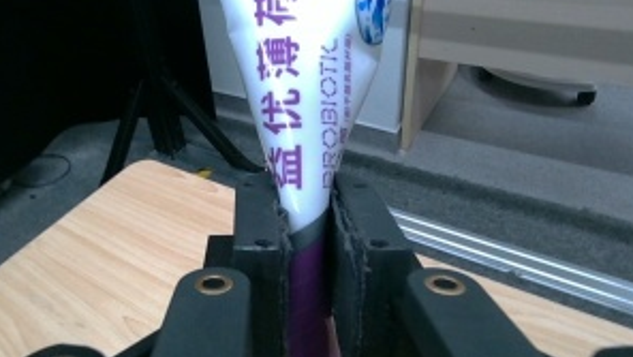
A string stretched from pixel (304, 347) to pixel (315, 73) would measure two inches.
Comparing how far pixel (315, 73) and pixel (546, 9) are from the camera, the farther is pixel (546, 9).
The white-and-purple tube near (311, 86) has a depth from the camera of three inches.
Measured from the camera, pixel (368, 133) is sixty-one inches away.
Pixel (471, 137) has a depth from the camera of sixty-two inches.
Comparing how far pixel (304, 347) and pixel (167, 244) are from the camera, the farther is pixel (167, 244).
